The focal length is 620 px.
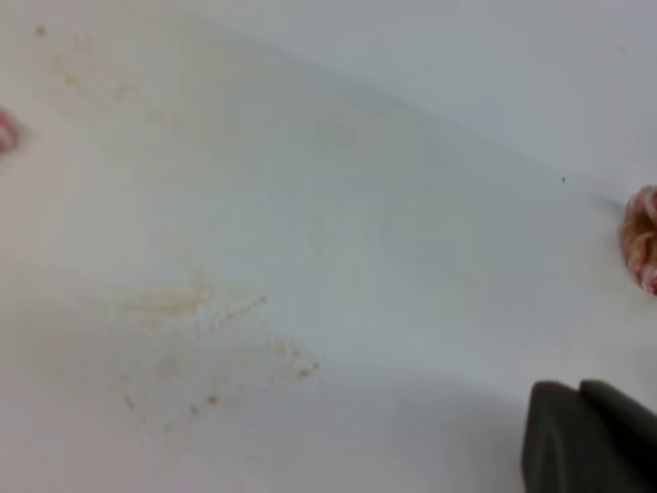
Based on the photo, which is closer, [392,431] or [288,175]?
[392,431]

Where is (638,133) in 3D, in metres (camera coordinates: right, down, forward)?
(0.229, -0.094, 0.450)

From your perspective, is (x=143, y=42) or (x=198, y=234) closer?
(x=198, y=234)

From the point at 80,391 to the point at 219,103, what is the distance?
0.874 feet

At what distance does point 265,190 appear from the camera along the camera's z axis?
38.9 cm

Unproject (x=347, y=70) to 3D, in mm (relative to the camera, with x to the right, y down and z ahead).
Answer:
(24, -152, 491)

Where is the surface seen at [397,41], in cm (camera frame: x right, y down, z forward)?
(5.9, -16.5, 46.3)

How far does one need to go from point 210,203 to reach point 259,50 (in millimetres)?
209

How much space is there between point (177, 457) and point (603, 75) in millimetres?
375

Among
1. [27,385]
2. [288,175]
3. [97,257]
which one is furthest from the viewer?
[288,175]

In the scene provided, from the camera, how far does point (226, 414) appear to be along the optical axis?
0.262 m

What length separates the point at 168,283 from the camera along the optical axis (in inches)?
12.27

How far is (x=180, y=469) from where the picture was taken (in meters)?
0.240

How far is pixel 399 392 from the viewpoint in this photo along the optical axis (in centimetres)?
28.8

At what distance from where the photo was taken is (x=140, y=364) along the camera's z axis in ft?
0.890

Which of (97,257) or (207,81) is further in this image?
(207,81)

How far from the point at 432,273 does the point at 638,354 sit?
0.123m

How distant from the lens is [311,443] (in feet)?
0.849

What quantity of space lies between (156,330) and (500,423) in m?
0.164

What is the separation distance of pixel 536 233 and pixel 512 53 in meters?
0.131

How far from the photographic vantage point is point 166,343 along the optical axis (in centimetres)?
28.3

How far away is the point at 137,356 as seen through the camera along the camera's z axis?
273 millimetres

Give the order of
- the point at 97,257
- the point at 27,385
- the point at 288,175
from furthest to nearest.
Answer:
the point at 288,175
the point at 97,257
the point at 27,385
